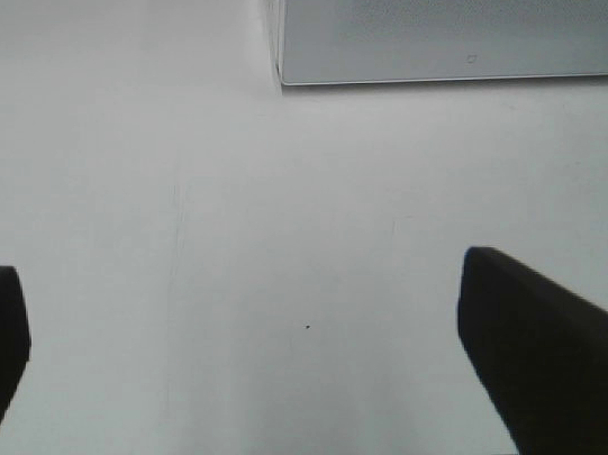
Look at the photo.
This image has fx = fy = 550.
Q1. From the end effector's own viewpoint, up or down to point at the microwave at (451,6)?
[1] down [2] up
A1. 2

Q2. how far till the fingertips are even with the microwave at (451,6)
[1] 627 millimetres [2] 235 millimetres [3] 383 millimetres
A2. 3

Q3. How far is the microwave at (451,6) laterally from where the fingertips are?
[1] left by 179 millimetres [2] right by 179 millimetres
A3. 2

